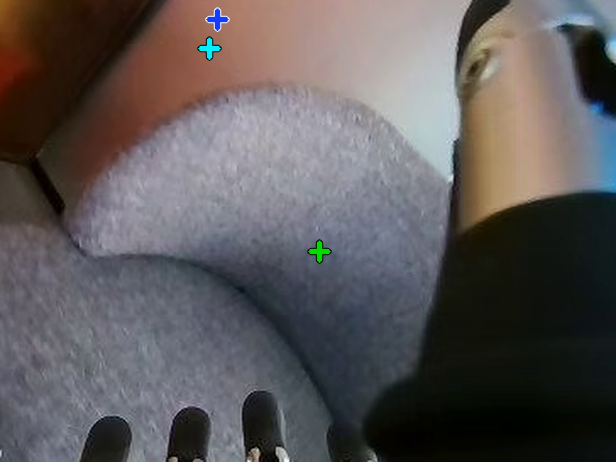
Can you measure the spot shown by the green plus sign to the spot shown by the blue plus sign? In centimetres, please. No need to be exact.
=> 58 cm
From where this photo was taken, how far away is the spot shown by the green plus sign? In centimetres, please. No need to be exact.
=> 89 cm
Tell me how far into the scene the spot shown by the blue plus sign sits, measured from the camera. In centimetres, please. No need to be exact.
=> 115 cm
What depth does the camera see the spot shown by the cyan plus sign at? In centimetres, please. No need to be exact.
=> 115 cm
